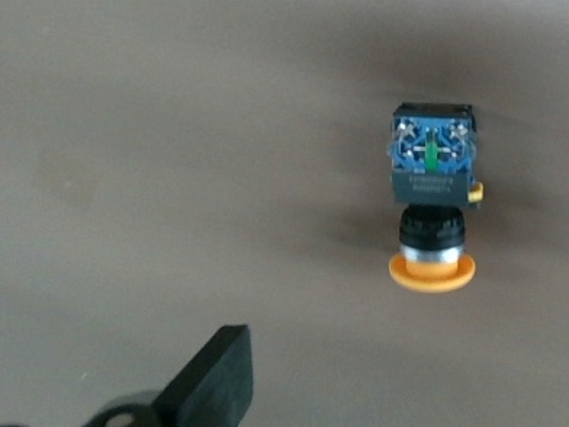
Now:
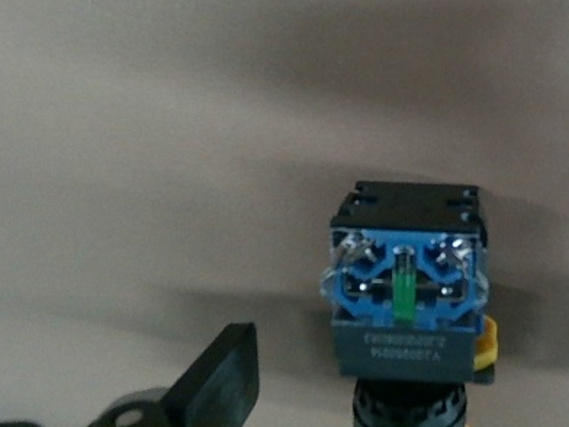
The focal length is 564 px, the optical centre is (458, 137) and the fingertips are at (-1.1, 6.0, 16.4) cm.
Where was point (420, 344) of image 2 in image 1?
[439, 182]
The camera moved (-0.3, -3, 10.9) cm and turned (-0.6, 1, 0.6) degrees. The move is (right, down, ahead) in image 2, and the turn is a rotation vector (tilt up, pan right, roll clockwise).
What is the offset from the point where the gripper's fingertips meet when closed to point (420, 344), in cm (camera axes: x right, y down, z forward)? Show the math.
In image 1: (439, 182)
Lens distortion: small
Without the rotation = (439, 182) rotated by (0.6, -1, -0.6) degrees = (430, 176)
Disparity in y = 176 − 344 = -168 px
Pixels from centre = 176 − 137 = 39 px
Depth = (focal length × move down − pixels from centre × move ahead) ÷ disparity = (564 × (-3) − 39 × 10.9) ÷ (-168) = (-1692 − 425.1) ÷ (-168) = -2117.1 ÷ (-168) = 12.6 cm
Right of the camera = (x − centre x) × depth ÷ focal length = (420 − 458) × 12.6 ÷ 564 = -0.8 cm
Down from the camera = (y − centre y) × depth ÷ focal length = (344 − 137) × 12.6 ÷ 564 = 4.6 cm
Offset = (right, down, depth) − fingertips = (-0.8, 4.6, 12.6) − (-1.1, 6.0, 16.4) = (0.3, -1.4, -3.8) cm
Would the fingertips close on that exact spot? maybe
